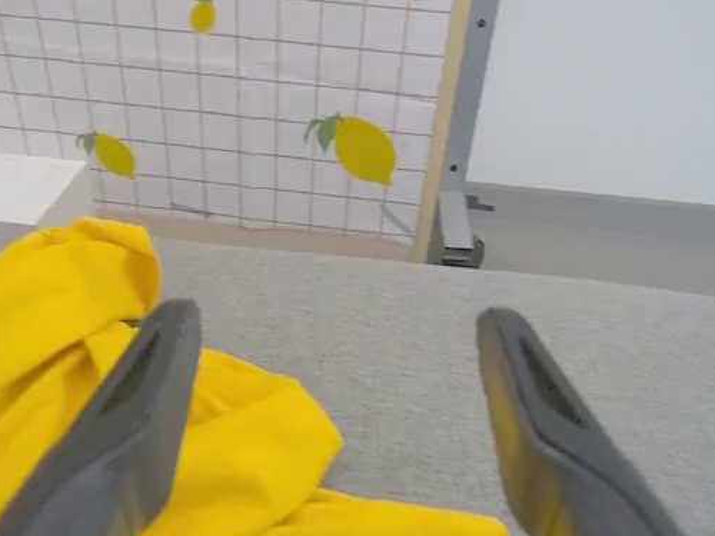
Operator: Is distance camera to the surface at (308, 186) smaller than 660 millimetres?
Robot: No.
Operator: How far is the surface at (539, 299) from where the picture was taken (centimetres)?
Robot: 43 centimetres.
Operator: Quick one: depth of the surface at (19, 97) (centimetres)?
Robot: 87 centimetres.
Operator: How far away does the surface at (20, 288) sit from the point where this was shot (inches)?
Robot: 11 inches.
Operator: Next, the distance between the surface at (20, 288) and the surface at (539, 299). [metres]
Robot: 0.29 metres.
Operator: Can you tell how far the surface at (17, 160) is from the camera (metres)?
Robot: 0.90 metres.
